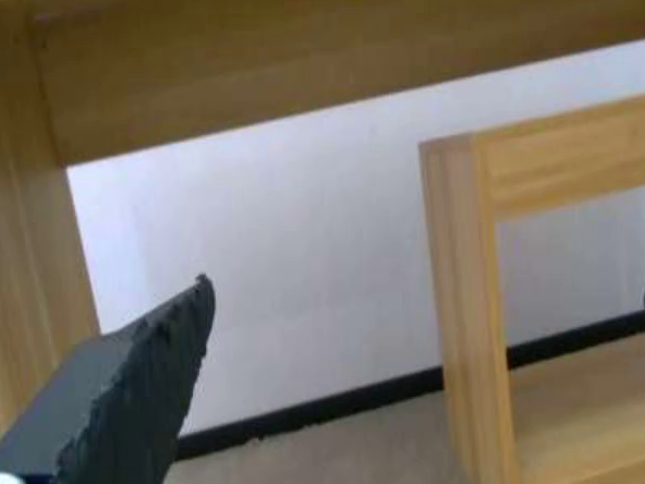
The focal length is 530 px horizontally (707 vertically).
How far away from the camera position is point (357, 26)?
0.950 m

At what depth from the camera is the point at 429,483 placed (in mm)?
953

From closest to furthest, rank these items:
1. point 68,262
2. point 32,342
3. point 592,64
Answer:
point 32,342 → point 68,262 → point 592,64

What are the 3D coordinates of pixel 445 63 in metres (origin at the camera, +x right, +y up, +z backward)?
(0.225, 0.242, -0.956)

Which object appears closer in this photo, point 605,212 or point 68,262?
point 68,262

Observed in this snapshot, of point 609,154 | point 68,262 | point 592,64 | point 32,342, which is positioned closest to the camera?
point 609,154

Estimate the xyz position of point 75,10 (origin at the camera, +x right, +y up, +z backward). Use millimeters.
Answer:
(-401, 282, -941)

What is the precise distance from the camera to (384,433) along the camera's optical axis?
1.169 meters

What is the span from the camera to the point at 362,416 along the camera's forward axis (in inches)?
50.22

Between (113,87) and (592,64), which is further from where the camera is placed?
(592,64)

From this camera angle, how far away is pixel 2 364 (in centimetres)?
72.9

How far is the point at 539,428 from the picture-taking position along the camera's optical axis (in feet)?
2.736

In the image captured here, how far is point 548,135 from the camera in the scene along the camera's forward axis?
66.3 cm

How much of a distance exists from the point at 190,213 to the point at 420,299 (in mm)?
573

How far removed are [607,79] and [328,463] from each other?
98.1 centimetres

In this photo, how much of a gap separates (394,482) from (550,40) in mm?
697

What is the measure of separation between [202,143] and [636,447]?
3.313 ft

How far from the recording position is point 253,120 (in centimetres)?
96.6

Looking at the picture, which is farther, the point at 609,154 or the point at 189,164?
the point at 189,164

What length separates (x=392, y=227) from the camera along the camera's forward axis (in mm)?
1287

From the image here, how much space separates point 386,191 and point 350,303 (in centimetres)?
22.5

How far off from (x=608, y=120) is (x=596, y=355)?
500 mm

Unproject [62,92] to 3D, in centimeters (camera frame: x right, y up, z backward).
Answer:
(-43.7, 18.7, -96.5)
